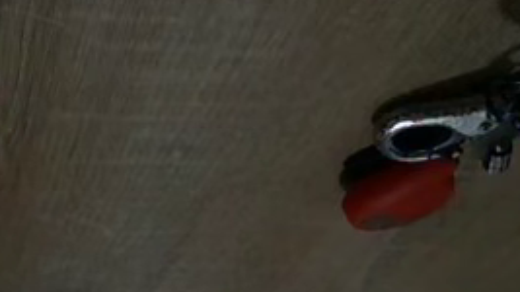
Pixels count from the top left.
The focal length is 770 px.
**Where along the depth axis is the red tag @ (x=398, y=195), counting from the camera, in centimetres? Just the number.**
25.5

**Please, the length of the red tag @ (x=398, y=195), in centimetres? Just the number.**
3.9

